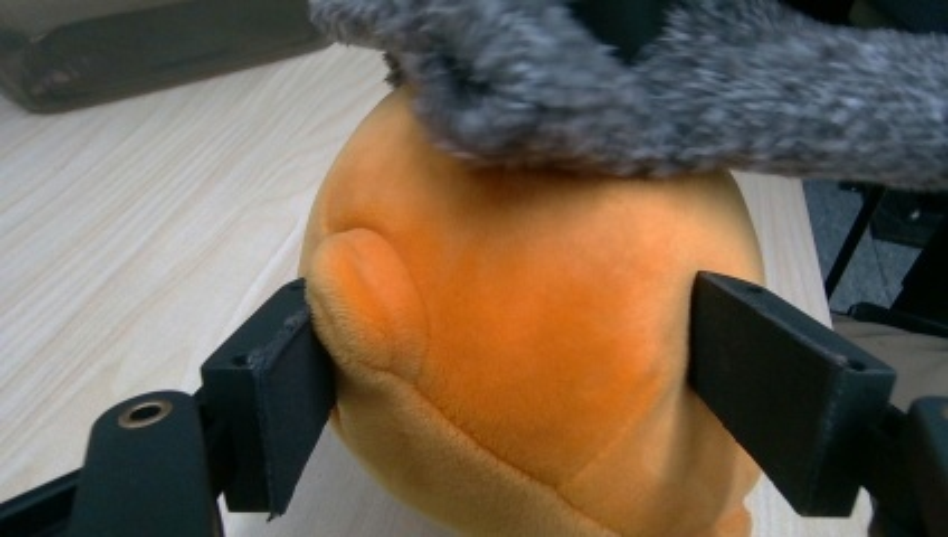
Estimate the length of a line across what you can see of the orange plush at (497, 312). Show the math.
Real size ~ 6.2 cm
Endpoints: (315, 308), (688, 317)
Size in the image = sqrt((688 - 315)**2 + (317 - 308)**2) = 373 px
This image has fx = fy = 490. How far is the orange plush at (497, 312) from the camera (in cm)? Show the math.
Distance from the camera = focal length * real size / size in the image = 490 * 6.2 / 373 = 8.1 cm
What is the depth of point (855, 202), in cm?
116.3
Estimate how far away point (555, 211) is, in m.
0.076
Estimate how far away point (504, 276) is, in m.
0.076
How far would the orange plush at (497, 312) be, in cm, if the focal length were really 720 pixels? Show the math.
Distance from the camera = focal length * real size / size in the image = 720 * 6.2 / 373 = 12.0 cm
